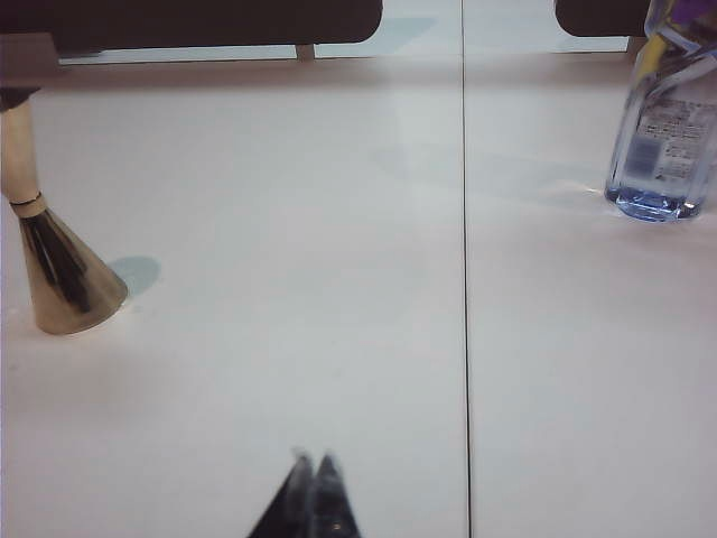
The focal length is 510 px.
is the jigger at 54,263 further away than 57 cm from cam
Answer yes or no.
no
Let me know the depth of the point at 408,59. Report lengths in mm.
653 mm
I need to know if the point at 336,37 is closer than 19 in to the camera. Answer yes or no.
no
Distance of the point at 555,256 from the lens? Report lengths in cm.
32.3 cm
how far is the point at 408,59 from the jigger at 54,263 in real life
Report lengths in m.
0.510 m
